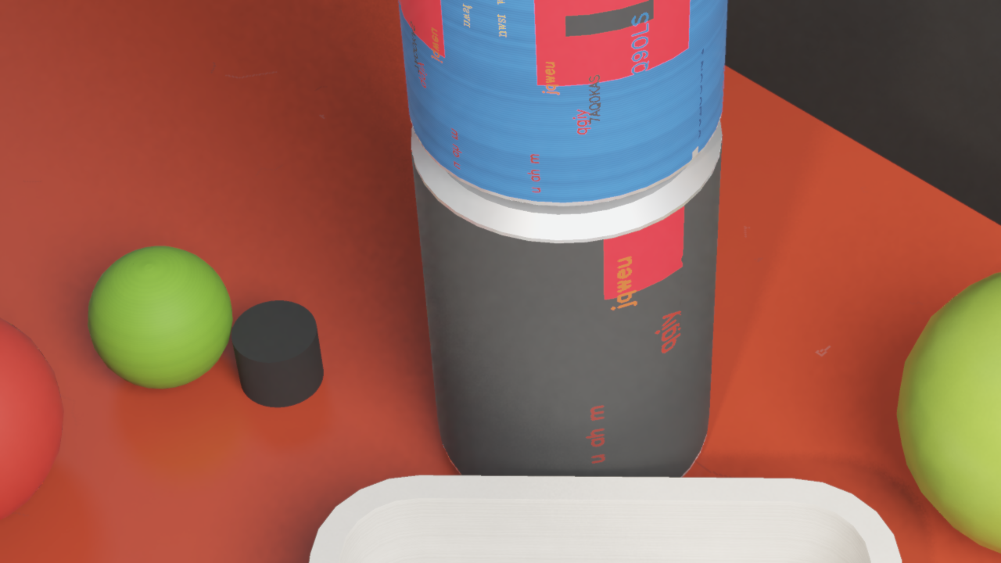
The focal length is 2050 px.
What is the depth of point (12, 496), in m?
0.524
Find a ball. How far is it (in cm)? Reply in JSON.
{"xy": [159, 317], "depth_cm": 55.0}
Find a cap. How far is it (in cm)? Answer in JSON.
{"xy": [278, 353], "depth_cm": 55.9}
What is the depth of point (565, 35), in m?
0.423
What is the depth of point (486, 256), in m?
0.472
